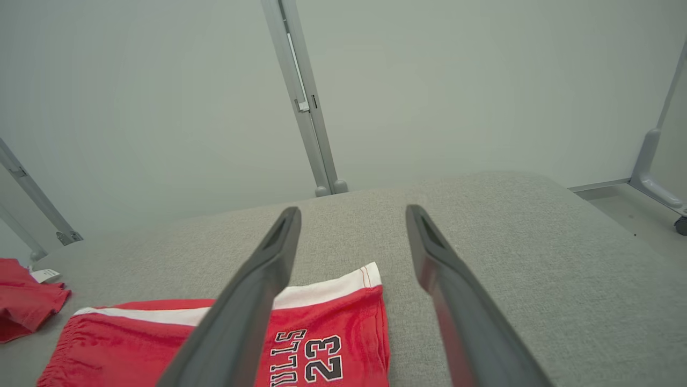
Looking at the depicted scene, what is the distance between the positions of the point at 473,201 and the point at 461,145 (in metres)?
0.41

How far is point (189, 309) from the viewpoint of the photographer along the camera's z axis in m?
0.26

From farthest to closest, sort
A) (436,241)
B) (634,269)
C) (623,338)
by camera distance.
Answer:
(634,269), (623,338), (436,241)

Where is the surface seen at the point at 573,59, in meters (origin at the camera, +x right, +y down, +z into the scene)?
(0.567, -0.329, 0.627)

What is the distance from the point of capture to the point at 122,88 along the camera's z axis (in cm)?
66.2

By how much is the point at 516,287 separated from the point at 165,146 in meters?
0.86

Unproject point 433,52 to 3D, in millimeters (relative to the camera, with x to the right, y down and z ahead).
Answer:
(214, -335, 627)

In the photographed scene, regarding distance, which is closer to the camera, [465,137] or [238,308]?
[238,308]

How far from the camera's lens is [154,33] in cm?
60.1

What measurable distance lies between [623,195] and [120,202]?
1619 mm

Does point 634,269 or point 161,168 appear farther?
point 161,168

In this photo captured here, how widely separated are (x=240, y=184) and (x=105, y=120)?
0.40m

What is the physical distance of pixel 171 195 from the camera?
0.82m

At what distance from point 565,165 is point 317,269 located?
84.7cm

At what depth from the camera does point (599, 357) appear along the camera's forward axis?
0.19 metres

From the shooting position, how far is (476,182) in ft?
1.40

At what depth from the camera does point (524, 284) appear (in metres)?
0.25

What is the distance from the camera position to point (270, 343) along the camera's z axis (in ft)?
0.72

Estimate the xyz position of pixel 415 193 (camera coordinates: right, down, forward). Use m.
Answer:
(0.116, 0.001, 0.429)

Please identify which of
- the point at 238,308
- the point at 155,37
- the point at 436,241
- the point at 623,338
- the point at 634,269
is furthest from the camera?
the point at 155,37

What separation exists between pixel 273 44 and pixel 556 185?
0.63 meters

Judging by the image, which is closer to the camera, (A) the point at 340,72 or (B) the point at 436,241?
(B) the point at 436,241

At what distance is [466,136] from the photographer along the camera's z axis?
28.55 inches
